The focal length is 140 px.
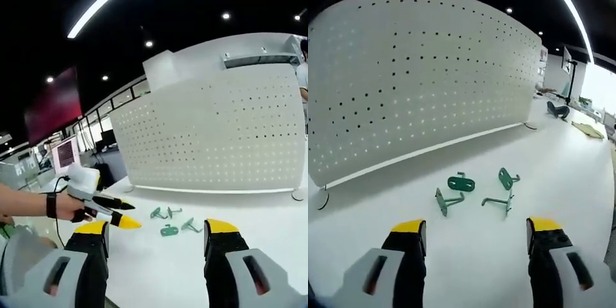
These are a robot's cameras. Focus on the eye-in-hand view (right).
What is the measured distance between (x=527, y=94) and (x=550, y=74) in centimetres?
497.8

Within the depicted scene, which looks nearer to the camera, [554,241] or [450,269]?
[554,241]

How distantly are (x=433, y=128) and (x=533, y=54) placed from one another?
16.35 inches

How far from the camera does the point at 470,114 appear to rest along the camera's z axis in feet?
1.077

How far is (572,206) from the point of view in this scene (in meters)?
0.176

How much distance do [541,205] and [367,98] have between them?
350mm

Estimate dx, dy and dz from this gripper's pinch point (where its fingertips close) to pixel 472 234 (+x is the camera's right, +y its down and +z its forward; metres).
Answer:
(0.004, 0.053, 0.032)

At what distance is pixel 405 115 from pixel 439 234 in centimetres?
21.2

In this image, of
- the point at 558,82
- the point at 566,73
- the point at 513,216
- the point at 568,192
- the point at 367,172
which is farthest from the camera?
the point at 558,82

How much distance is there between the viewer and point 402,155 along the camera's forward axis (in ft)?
0.909

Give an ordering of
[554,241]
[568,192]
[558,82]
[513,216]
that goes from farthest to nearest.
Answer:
[558,82]
[568,192]
[513,216]
[554,241]

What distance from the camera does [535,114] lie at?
0.649 m

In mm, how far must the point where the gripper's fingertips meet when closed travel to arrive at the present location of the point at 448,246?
71

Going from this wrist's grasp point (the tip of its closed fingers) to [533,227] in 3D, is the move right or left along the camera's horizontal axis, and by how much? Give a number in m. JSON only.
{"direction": "right", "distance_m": 0.046}

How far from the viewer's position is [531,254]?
2.65 inches

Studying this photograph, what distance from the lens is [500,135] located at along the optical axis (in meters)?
0.393

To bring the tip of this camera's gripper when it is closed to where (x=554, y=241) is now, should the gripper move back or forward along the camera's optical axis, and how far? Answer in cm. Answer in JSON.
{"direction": "back", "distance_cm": 6.3}

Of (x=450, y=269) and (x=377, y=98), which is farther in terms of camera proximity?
(x=377, y=98)

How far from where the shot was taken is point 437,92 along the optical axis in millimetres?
250

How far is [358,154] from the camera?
212 millimetres

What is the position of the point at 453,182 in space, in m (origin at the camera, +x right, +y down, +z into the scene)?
(-0.013, 0.046, 0.216)

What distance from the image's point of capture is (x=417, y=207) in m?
0.188

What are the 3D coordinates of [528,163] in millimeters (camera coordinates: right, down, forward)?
(152, 22, 284)

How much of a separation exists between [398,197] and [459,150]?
174 mm

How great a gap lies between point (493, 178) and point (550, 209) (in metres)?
0.122

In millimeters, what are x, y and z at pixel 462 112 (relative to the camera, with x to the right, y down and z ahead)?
(0, -99, 310)

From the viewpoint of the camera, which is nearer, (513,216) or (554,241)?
(554,241)
